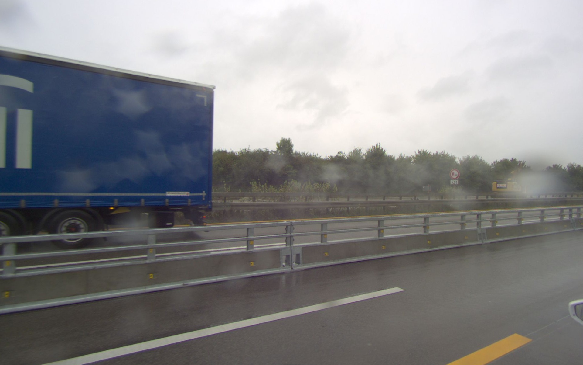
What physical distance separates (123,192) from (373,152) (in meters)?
48.3

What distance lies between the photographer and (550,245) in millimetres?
9811

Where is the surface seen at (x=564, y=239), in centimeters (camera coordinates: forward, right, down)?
(1127, 1022, 198)

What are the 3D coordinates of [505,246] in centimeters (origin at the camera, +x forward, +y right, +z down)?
(884, 625, 175)

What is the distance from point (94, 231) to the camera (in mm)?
3824

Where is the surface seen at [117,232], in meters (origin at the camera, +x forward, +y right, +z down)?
(3.97, -2.34, 0.61)

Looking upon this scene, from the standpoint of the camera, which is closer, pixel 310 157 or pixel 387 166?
pixel 310 157

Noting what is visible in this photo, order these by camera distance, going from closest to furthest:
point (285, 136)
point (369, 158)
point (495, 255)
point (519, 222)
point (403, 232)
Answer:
1. point (403, 232)
2. point (495, 255)
3. point (519, 222)
4. point (285, 136)
5. point (369, 158)

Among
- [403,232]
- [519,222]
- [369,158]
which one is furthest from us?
[369,158]

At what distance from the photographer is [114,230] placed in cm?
395

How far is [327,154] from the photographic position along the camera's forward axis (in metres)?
52.9

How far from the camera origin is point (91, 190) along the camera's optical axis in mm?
6741

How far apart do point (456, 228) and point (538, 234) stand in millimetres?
4481

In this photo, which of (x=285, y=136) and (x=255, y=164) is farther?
(x=285, y=136)

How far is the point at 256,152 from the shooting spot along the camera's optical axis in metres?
8.58

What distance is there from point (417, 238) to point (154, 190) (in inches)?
256

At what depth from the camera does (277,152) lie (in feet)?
142

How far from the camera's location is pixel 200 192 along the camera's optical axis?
7.92 m

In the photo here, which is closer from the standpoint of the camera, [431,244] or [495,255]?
[431,244]

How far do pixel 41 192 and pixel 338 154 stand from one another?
44610 millimetres

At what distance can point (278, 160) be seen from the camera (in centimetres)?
4239

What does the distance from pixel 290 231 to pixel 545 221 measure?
9.78 m

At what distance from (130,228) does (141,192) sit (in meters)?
3.52
